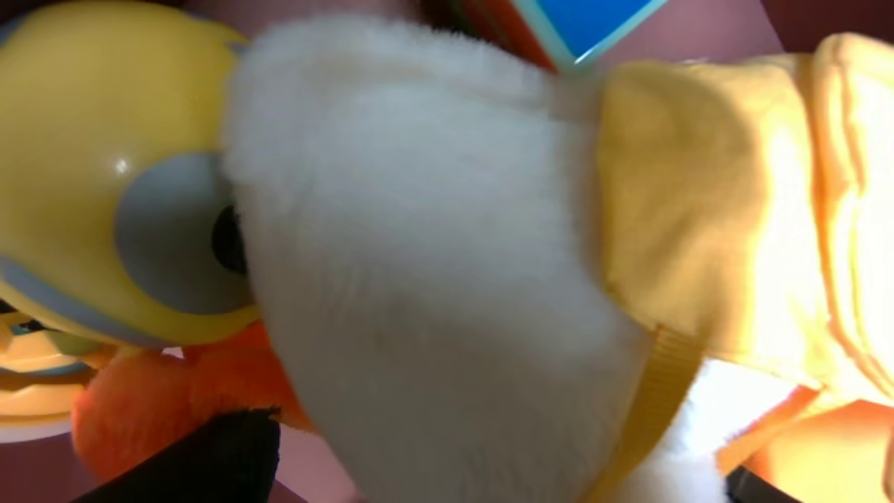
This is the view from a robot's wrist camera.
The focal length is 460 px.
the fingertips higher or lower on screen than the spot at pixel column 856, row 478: higher
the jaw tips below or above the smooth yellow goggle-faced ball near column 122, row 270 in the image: below
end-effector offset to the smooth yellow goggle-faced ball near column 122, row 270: left: 4.2 centimetres, up: 4.4 centimetres, back: 1.8 centimetres
